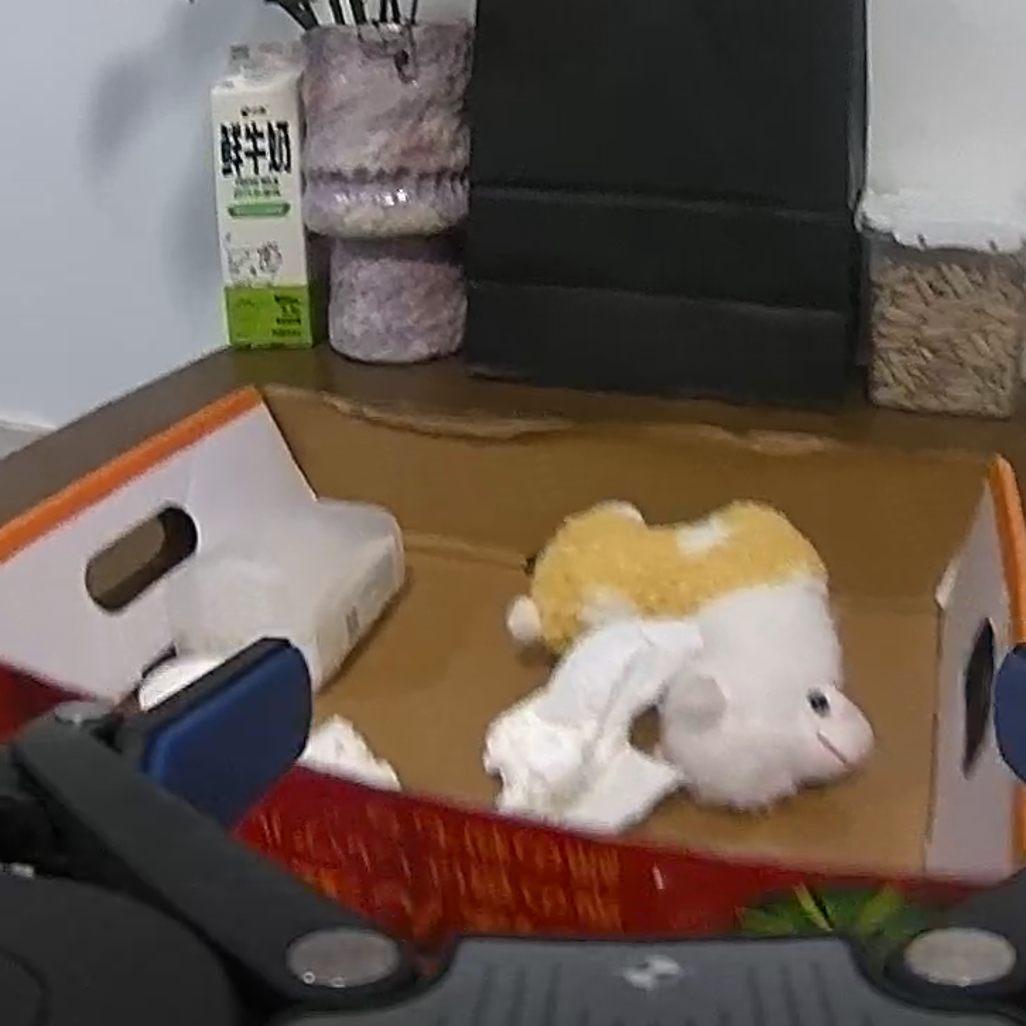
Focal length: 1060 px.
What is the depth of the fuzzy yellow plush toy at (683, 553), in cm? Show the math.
Physical span: about 9.6 cm
Edge pixels: (529, 589), (795, 528)
Span in the image = sqrt((795 - 529)^2 + (589 - 528)^2) = 273 px
Distance = focal length * physical span / span in the image = 1060 * 9.6 / 273 = 37.3 cm
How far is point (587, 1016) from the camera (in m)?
0.05
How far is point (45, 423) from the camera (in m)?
1.03
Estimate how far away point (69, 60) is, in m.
0.88
